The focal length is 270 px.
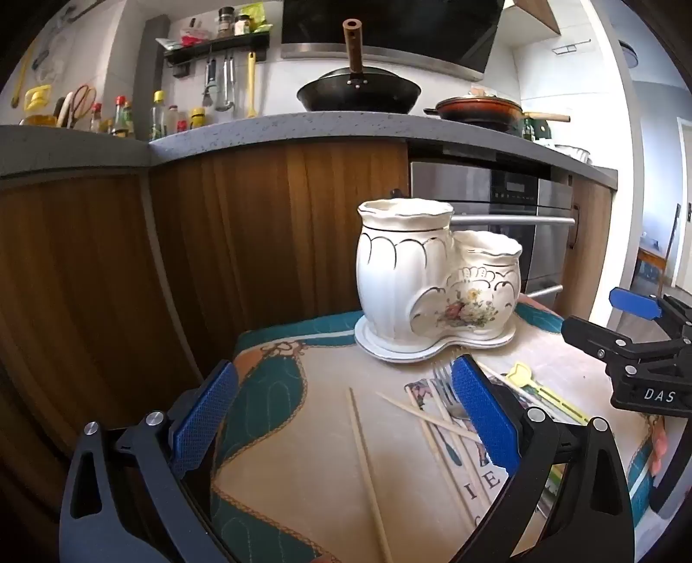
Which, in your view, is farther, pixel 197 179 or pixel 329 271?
pixel 329 271

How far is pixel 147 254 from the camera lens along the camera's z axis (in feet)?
1.161

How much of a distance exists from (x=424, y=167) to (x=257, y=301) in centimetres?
39.5

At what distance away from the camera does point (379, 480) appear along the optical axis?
0.469 ft

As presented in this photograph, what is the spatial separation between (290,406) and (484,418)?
17.4 centimetres

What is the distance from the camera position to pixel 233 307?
461 mm

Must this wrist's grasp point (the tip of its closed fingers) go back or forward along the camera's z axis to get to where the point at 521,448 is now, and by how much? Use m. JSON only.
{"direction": "back", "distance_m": 0.078}

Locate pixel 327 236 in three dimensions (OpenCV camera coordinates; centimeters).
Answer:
(-3.2, -8.6, 45.4)

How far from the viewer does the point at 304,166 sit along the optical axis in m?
0.399

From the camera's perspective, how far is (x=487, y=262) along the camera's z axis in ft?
0.698

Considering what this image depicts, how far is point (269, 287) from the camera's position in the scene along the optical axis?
46.3 centimetres

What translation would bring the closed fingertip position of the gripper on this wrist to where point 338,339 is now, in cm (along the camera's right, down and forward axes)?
(-0.8, 2.5, 16.5)

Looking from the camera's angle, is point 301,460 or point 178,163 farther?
point 178,163

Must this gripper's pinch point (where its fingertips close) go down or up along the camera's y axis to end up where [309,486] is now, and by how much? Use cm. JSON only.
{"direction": "down", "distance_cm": 9.8}

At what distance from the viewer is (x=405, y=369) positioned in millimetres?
249

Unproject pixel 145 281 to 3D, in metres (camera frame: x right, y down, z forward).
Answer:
(-0.322, -0.008, 0.338)

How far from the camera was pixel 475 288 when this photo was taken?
8.63 inches

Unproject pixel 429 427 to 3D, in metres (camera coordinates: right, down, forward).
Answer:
(0.066, 0.111, 0.182)

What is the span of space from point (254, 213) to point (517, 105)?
866mm

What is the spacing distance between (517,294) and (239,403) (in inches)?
11.01

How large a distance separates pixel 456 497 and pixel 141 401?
0.380m

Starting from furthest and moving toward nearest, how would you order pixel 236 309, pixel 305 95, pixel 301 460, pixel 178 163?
1. pixel 305 95
2. pixel 236 309
3. pixel 178 163
4. pixel 301 460

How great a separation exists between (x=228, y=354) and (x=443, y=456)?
461mm

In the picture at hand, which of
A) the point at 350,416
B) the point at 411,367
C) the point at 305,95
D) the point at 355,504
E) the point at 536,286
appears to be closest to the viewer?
the point at 355,504

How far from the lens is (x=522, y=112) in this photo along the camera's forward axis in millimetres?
614

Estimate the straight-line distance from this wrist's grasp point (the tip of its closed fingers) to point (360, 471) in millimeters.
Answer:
95

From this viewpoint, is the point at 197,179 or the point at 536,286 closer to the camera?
the point at 197,179
